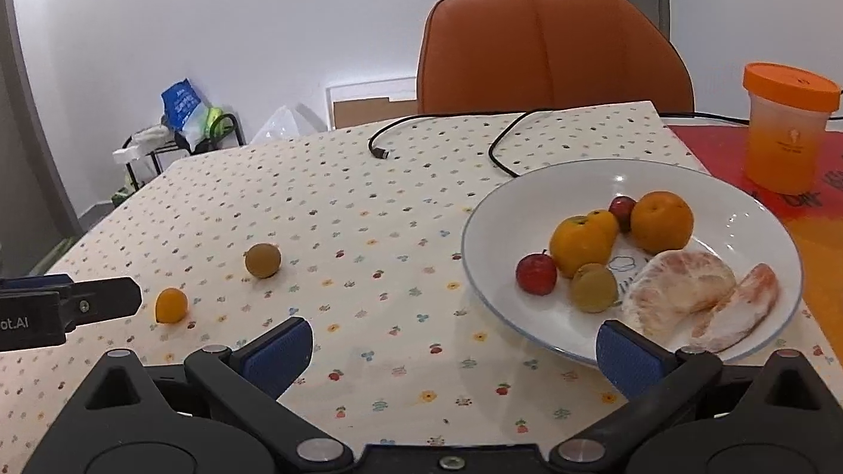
the red fruit seen at [536, 275] est. width:
2.4 cm
depth of the orange-lidded jar:
28.8 cm
